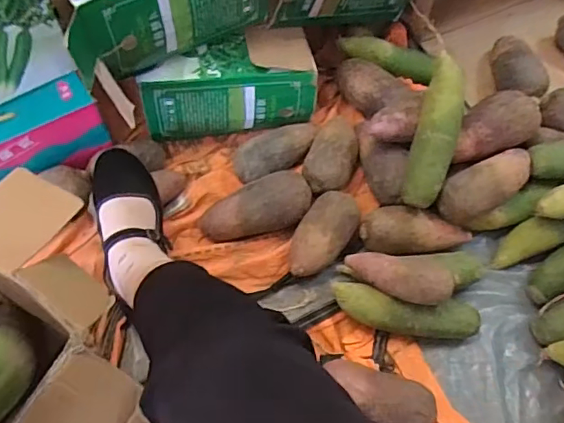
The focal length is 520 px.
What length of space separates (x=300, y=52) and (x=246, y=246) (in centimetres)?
30.7

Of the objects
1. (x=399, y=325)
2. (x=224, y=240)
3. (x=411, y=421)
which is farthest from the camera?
(x=224, y=240)

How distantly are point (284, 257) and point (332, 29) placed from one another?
0.465 meters

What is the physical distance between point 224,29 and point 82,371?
0.559m

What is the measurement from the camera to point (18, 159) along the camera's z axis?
0.718 metres

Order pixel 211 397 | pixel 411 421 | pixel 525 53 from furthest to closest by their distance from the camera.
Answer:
pixel 525 53, pixel 411 421, pixel 211 397

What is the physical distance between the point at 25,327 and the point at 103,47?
348 mm

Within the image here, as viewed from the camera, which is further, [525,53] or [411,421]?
[525,53]

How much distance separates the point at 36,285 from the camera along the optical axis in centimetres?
35.9

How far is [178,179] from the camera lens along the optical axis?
81.6cm

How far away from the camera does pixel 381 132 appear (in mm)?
754

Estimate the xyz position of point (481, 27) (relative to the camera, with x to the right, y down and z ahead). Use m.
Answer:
(0.393, -0.364, 1.028)

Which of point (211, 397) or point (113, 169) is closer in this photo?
point (211, 397)

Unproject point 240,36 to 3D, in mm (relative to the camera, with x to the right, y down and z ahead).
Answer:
(-63, -265, 785)

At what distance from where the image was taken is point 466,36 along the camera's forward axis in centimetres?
100.4

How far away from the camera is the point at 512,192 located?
0.742 metres

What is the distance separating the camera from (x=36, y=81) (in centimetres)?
71.9

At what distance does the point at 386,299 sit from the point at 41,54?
1.848 feet

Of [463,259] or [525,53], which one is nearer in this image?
[463,259]

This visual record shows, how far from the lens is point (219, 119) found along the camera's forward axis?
814 mm

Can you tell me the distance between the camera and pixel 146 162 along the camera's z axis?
2.617 feet

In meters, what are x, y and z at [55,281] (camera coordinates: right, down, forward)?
(-0.164, 0.051, 0.378)

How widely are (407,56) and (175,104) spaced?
41.3 cm
